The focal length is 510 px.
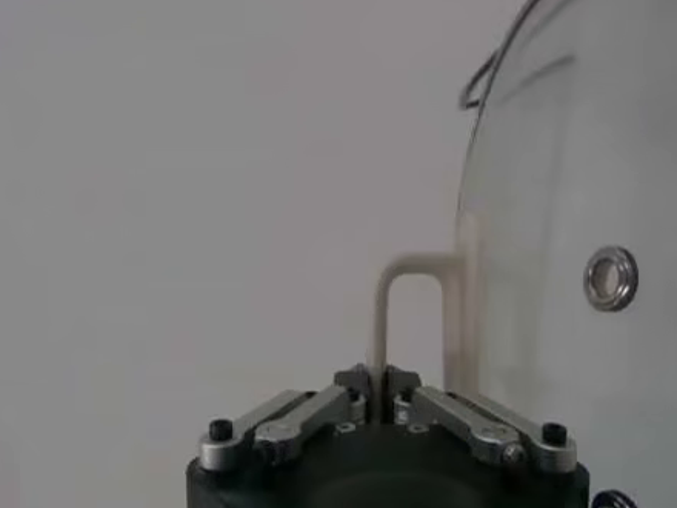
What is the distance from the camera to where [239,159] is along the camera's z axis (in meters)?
0.554

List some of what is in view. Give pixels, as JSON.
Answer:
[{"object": "lid", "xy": [651, 265]}]

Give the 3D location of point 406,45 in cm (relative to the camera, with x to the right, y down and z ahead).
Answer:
(7.6, -23.2, 56.3)

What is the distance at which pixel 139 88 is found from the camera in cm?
56.0

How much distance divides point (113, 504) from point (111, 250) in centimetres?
26.9

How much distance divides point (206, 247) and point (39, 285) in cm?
18.7

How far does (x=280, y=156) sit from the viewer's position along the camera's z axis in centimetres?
55.4

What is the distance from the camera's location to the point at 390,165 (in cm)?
55.5

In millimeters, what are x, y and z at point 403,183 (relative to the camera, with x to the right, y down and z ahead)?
(71, -77, 554)

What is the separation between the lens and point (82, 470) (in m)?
0.535

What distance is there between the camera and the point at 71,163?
0.556 meters

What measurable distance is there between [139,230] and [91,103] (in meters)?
0.151

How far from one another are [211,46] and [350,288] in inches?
12.10

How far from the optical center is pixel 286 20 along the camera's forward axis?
1.847 feet

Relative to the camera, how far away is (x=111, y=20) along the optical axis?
564mm
